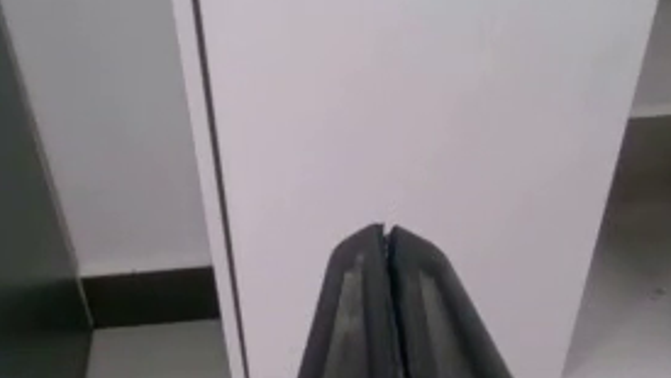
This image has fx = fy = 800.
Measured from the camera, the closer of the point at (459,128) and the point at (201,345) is the point at (459,128).
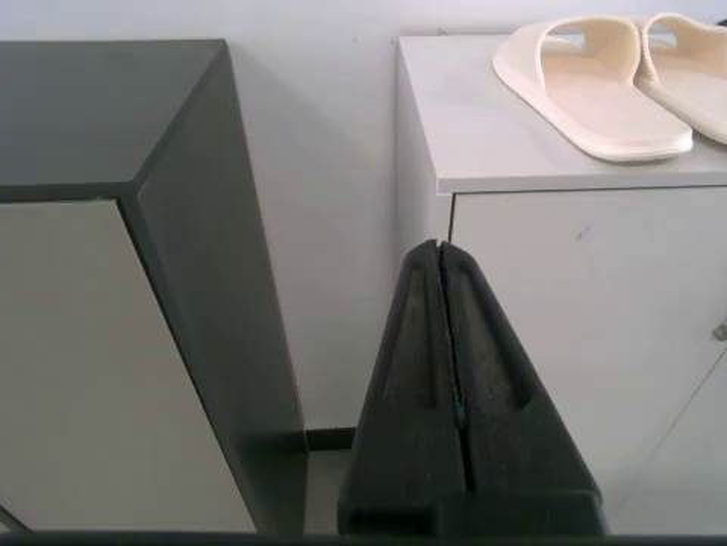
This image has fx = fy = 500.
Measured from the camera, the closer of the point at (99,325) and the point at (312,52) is the point at (99,325).
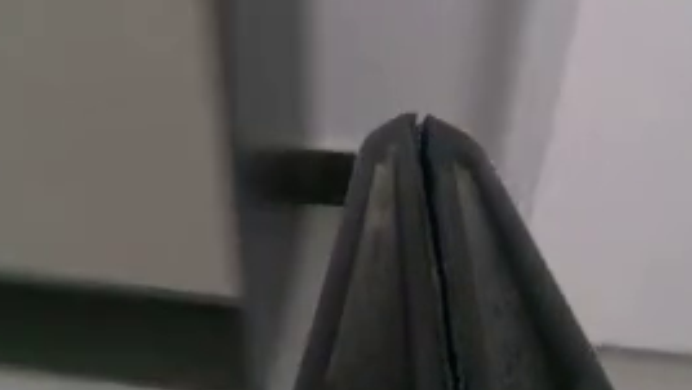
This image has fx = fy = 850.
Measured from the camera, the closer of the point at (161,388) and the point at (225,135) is the point at (225,135).
